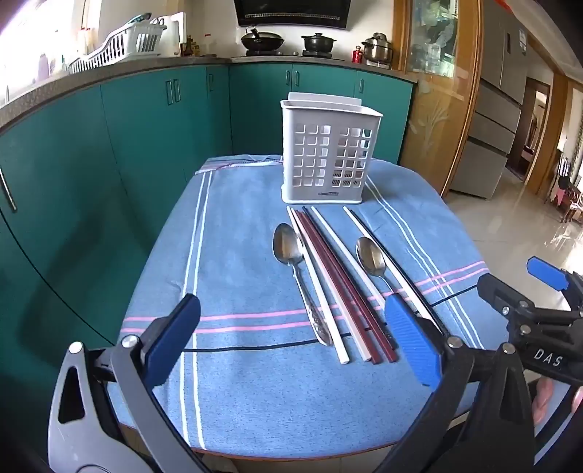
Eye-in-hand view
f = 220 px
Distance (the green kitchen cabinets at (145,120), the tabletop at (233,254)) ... 62 cm
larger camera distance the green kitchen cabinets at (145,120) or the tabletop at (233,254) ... The green kitchen cabinets
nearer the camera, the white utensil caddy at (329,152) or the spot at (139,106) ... The white utensil caddy at (329,152)
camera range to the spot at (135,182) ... 56 cm
